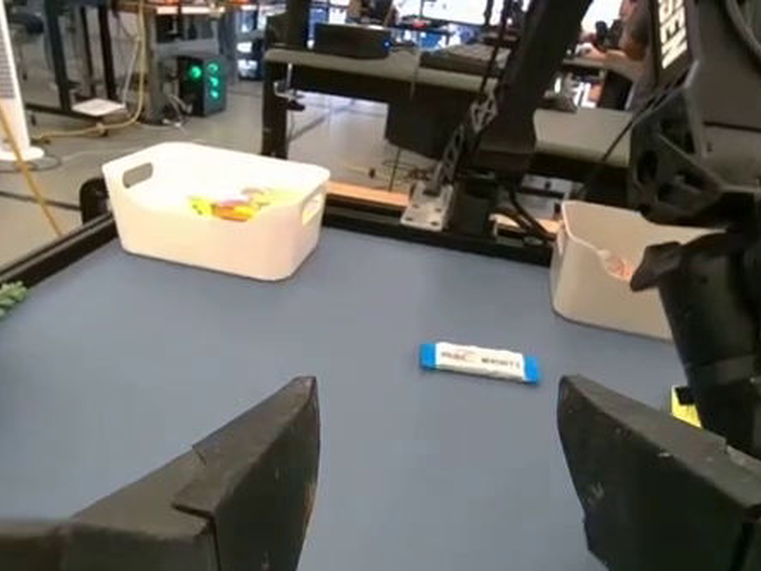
(1) the slim blue-and-white candy bar less than 20 centimetres from the end effector fingertips
Write 1 for yes and 0 for no.
Solution: 0
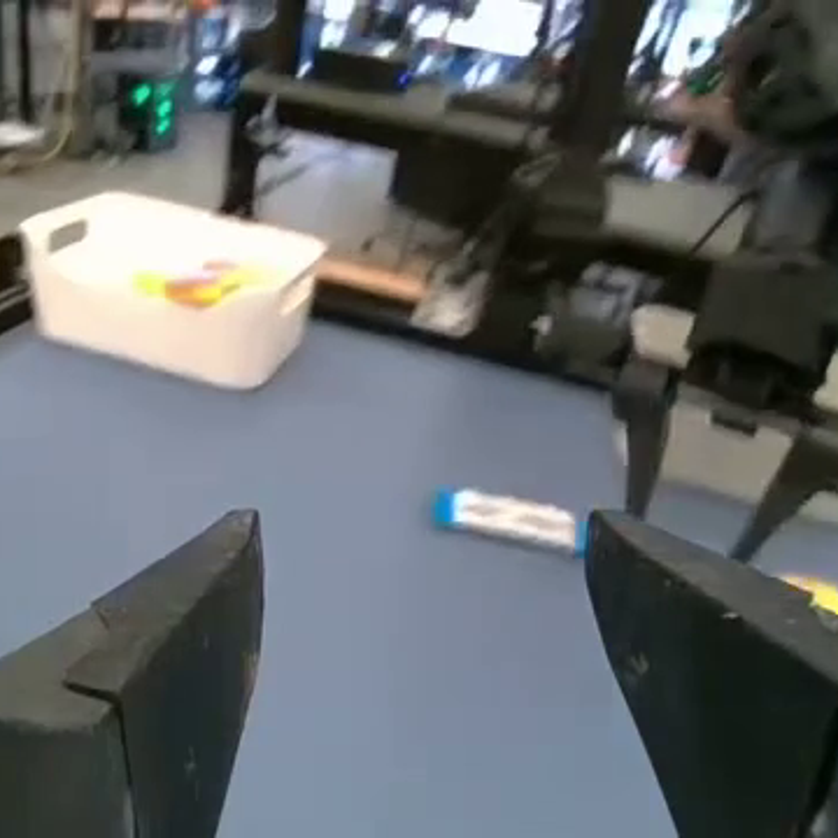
(2) the slim blue-and-white candy bar less than 72 centimetres from the end effector fingertips
Write 1 for yes and 0 for no.
Solution: 1
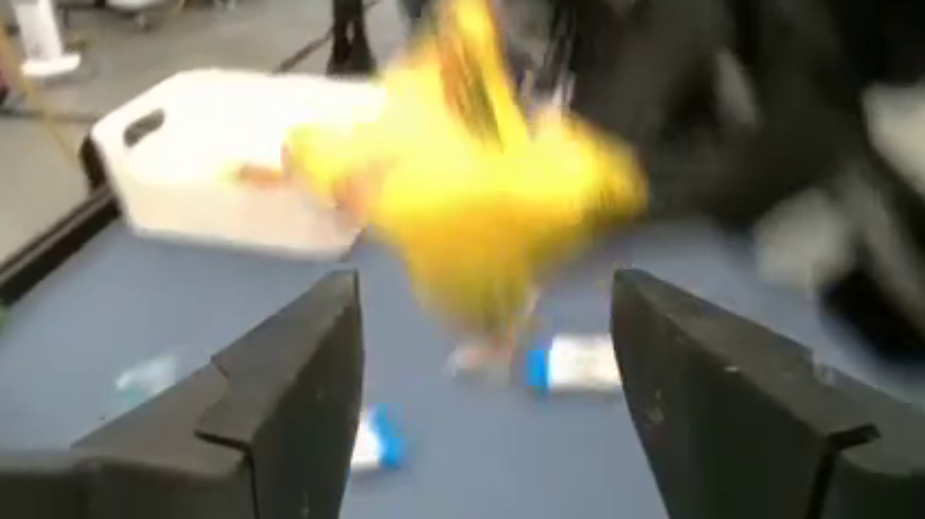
(3) the slim blue-and-white candy bar at (380, 450) less than 13 centimetres from the end effector fingertips
Write 1 for yes and 0 for no.
Solution: 0
